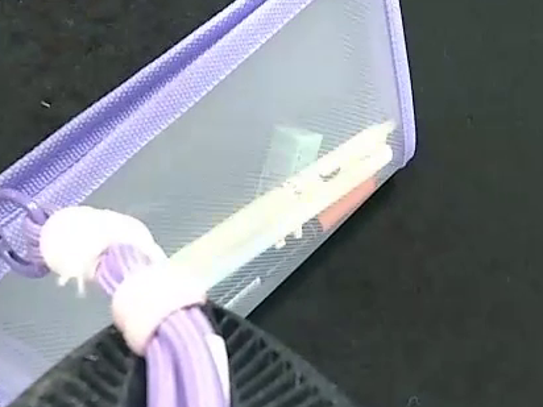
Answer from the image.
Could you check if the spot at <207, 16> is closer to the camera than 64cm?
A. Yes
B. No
A
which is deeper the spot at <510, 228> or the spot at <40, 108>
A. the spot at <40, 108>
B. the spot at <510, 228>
B
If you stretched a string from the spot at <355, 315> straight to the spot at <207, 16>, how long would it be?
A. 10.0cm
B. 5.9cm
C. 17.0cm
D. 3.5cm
C
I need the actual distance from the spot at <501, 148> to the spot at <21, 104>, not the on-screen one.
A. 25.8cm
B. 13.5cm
A
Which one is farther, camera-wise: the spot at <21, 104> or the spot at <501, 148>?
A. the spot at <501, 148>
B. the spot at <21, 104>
A
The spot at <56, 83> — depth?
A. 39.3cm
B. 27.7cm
B
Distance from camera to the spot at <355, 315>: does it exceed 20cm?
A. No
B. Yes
B
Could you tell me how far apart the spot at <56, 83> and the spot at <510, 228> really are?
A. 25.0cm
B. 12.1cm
A
